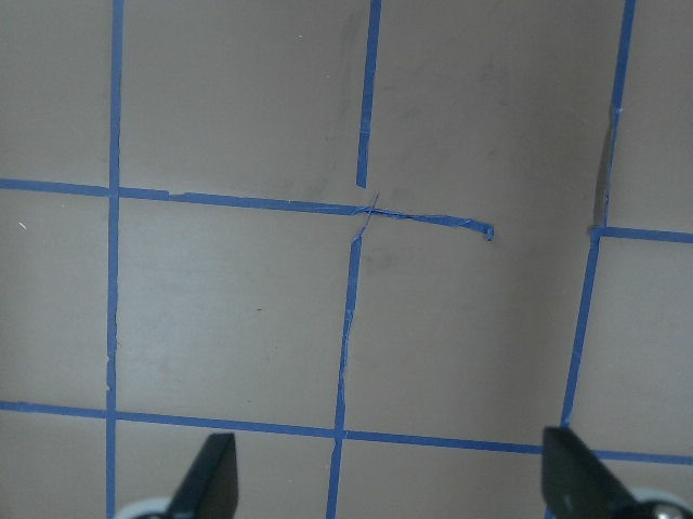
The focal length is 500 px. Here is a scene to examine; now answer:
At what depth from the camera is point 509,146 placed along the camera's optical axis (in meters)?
0.488

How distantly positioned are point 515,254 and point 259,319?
0.879 feet

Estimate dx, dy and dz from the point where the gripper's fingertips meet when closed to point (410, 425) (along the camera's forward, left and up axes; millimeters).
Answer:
(372, -54, -116)

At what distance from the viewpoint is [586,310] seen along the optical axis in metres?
0.511

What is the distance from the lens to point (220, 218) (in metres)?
0.502

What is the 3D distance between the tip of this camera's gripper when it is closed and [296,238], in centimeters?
35.9

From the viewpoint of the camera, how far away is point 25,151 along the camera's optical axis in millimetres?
495

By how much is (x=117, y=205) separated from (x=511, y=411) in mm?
456

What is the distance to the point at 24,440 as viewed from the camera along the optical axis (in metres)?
0.540

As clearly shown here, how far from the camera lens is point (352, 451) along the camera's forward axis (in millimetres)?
537

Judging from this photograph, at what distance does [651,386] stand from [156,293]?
1.711 ft

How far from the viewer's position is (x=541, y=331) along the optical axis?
515mm

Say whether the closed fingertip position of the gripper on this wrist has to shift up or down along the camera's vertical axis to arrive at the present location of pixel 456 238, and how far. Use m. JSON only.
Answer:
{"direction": "up", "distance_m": 0.081}

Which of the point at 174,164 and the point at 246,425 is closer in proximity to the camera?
the point at 174,164

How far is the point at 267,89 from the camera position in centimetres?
48.3

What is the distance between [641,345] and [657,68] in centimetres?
27.3

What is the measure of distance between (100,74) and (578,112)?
0.462 metres

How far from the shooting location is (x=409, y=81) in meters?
0.480

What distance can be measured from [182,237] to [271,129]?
0.140 metres

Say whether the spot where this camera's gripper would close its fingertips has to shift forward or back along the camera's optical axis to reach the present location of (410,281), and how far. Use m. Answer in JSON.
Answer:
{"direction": "forward", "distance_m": 0.349}

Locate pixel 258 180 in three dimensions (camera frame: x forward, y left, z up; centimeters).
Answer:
(49.6, 8.8, 8.0)

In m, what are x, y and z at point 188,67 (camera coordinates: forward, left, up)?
(0.481, 0.152, 0.186)

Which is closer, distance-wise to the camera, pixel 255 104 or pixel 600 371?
pixel 255 104

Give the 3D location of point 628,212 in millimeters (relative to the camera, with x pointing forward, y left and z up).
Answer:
(496, -277, 48)
